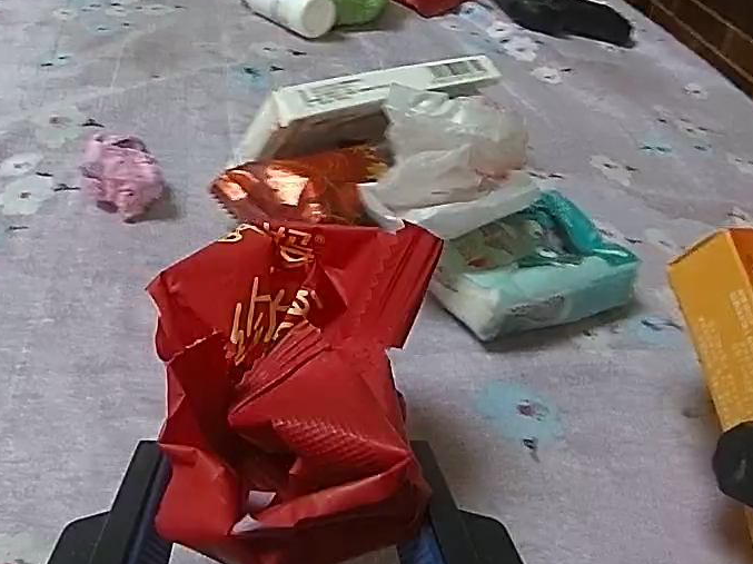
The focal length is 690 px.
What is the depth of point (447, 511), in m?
0.097
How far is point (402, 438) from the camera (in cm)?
10.4
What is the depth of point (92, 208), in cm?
24.1
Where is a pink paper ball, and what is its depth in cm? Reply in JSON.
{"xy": [124, 175], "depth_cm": 23.1}
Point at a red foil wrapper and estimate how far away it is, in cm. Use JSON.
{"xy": [299, 194], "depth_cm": 21.5}
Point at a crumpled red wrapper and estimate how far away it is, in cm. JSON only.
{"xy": [290, 389], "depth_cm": 11.0}
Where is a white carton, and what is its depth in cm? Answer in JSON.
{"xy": [366, 94], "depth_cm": 23.5}
